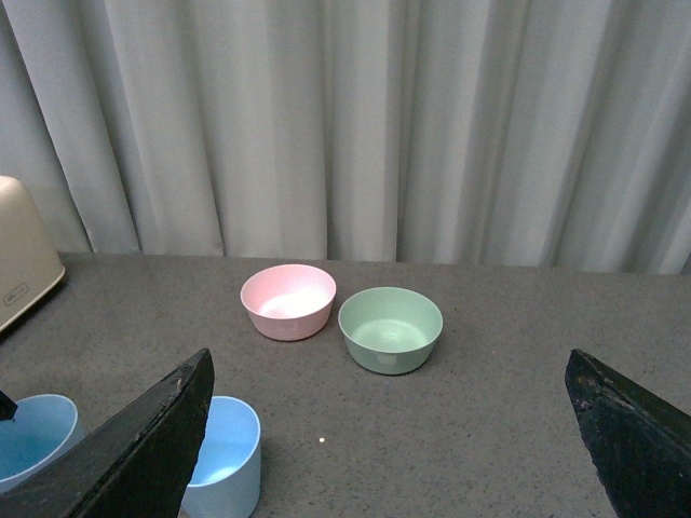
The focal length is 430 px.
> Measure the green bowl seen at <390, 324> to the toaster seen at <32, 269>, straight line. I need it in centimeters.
48.3cm
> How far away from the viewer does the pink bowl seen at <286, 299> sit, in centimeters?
59.9cm
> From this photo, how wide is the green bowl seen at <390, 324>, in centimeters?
11.5cm
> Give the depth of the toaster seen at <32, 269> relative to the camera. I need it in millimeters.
573mm
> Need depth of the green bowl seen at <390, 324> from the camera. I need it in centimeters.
54.5cm
